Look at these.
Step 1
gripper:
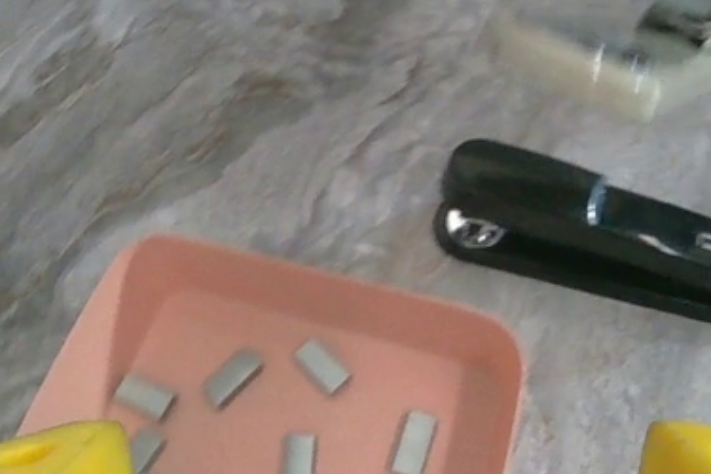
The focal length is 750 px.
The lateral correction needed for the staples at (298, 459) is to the left.
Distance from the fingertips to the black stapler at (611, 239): 226 millimetres.
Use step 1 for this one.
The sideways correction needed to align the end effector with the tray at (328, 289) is 22 millimetres to the left.
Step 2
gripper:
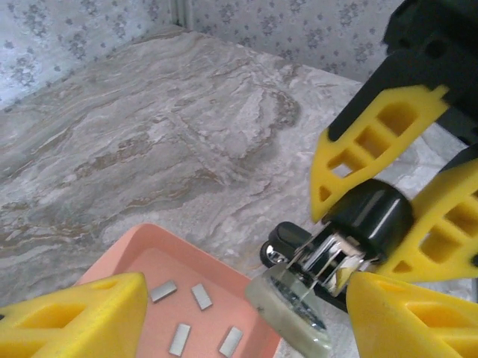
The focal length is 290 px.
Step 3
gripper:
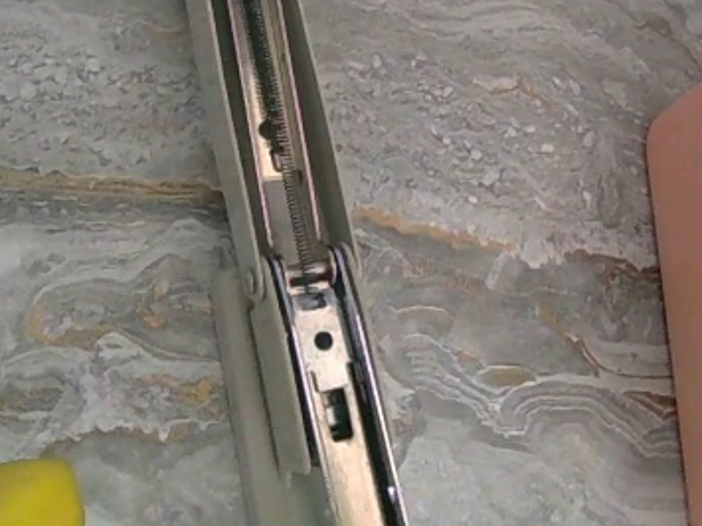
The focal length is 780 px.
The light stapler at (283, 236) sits 87 millimetres from the gripper's fingertips.
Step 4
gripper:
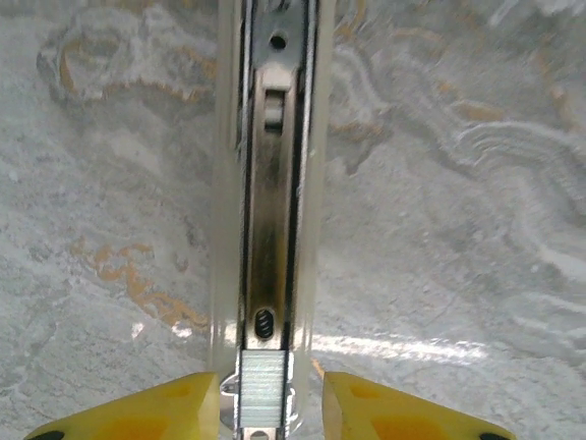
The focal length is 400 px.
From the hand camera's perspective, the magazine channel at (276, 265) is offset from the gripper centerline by 24 millimetres up.
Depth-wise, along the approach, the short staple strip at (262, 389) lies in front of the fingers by 11 millimetres.
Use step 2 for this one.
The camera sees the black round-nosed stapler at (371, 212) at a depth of 102 millimetres.
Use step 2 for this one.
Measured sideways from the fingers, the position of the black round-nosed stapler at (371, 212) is 44 millimetres to the right.
